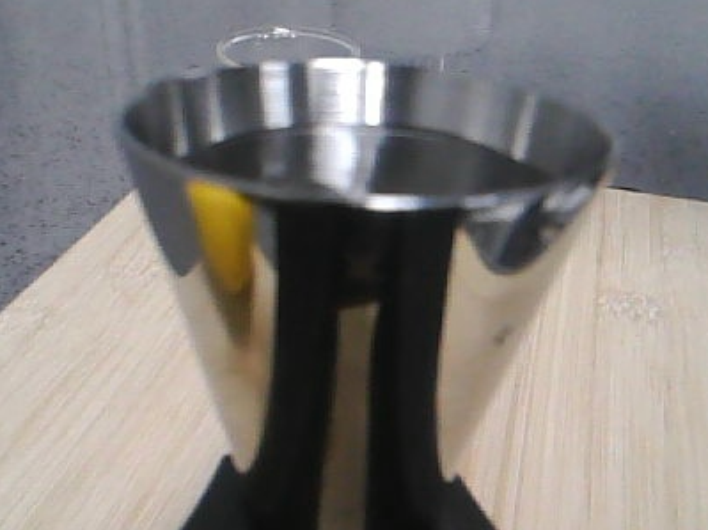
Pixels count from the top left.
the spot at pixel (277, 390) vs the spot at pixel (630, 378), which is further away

the spot at pixel (630, 378)

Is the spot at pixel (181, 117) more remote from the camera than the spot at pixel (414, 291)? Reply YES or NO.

YES

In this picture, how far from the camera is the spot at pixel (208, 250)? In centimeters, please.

7.1 cm

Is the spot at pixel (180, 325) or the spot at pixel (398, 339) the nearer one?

the spot at pixel (398, 339)

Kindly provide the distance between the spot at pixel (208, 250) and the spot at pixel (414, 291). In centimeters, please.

1.7 cm

